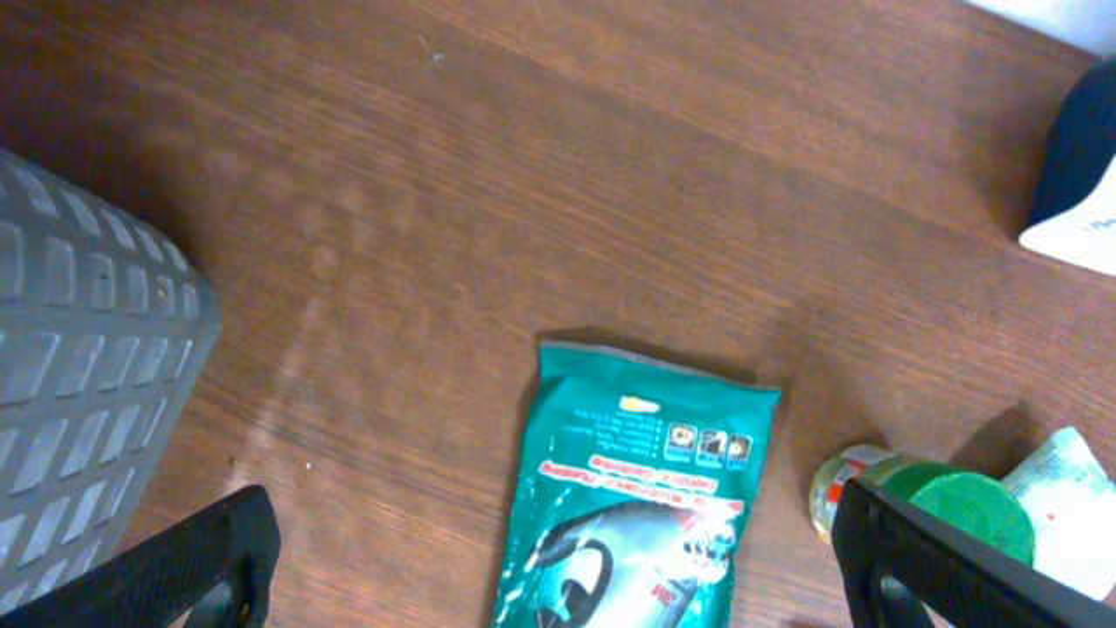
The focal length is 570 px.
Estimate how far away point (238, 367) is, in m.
0.328
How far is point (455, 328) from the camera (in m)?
0.336
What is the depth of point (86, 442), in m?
0.226
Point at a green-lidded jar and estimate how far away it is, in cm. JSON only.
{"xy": [951, 491], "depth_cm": 25.6}
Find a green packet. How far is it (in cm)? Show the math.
Location: (649, 430)
Edge pixels: (518, 480), (744, 522)
Apparent size = √((744 - 518)² + (522 - 480)²) = 230 px
Actual size ≈ 12.8 cm
Distance = focal length · actual size / apparent size = 570 · 12.8 / 230 = 31.7 cm
